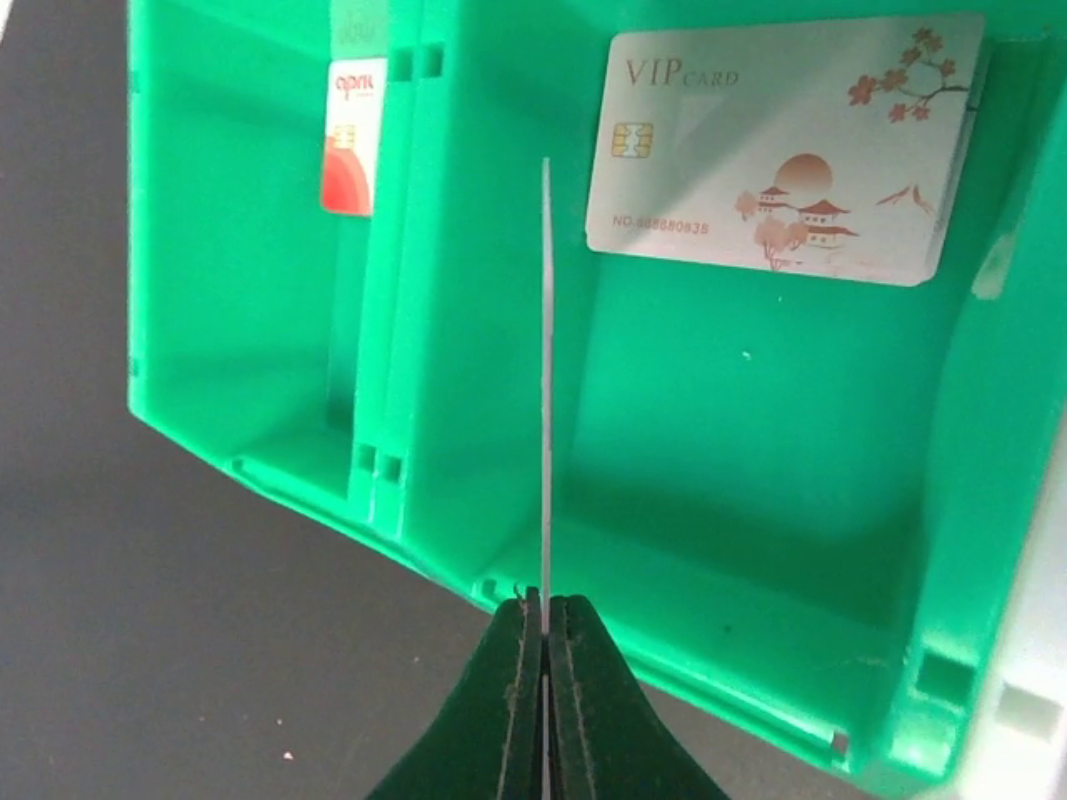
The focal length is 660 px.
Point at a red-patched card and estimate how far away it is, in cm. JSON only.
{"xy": [354, 137], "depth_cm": 23.7}
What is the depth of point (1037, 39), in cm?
13.6
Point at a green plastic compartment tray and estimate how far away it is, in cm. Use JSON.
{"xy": [252, 334], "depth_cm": 24.4}
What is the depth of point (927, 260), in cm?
14.7
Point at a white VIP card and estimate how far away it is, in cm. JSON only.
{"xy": [784, 150], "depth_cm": 15.6}
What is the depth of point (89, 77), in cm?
36.4
